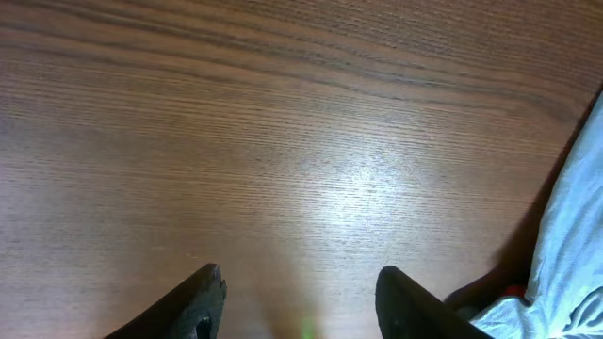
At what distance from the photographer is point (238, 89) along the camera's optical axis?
0.175 metres

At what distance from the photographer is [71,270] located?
0.744 ft

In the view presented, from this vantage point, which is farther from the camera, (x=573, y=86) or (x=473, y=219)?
(x=473, y=219)

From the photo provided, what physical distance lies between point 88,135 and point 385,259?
0.800ft

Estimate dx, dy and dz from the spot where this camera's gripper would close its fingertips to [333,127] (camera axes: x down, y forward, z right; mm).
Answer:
(-61, 101, 22)

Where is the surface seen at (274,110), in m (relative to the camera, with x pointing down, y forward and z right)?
(-0.035, 0.185, -0.015)

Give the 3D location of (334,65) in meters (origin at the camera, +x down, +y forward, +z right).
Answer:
(-0.059, 0.176, 0.020)

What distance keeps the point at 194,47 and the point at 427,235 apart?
0.231 metres

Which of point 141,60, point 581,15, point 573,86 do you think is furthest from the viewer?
point 573,86

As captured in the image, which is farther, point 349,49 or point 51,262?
point 51,262

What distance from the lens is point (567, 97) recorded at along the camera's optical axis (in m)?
0.210

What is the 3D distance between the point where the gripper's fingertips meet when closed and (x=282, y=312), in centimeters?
22.2

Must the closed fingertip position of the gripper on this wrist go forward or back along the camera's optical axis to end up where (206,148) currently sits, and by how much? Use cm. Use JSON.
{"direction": "forward", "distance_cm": 9.6}

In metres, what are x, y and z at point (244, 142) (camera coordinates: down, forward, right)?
(-0.016, 0.193, -0.034)

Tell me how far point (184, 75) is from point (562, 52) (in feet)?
0.761

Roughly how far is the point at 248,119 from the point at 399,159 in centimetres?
11.0

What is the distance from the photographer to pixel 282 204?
0.223 meters

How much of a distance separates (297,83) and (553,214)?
0.802ft

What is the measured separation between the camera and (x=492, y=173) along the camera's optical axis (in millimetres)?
237

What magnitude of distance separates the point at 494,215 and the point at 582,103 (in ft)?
0.343

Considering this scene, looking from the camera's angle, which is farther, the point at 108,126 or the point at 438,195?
the point at 438,195

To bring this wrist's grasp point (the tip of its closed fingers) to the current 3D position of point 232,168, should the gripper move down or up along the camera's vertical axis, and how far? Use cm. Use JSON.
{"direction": "up", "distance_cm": 3.5}

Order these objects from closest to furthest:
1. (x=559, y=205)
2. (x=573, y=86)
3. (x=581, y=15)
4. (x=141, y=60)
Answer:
(x=141, y=60) < (x=581, y=15) < (x=573, y=86) < (x=559, y=205)

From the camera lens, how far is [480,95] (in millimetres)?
199

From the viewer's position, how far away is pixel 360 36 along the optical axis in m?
0.170

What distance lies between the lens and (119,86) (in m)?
0.165

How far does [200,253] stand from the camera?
0.237m
